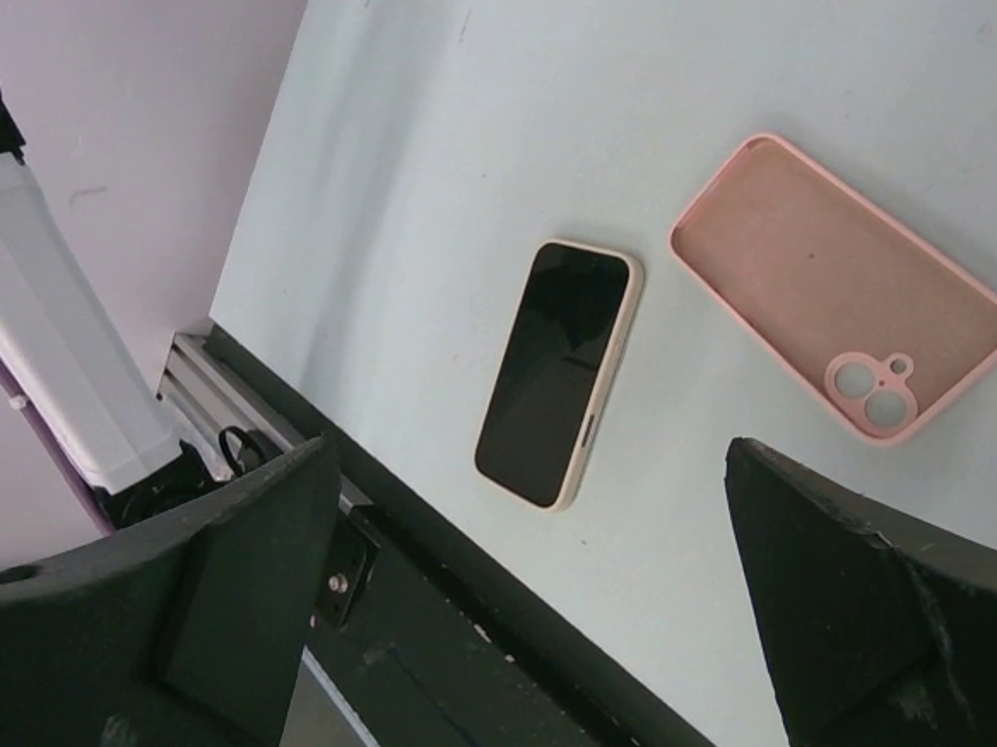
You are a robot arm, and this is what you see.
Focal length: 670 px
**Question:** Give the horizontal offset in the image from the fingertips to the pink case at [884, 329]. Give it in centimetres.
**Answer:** Approximately 14.8 centimetres right.

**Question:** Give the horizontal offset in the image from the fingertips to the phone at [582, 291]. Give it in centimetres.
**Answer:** Approximately 2.6 centimetres right.

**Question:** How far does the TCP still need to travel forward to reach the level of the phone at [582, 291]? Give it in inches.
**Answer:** Close to 7.5 inches.

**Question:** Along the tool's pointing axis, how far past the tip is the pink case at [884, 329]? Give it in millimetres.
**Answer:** 111 millimetres along the approach axis.

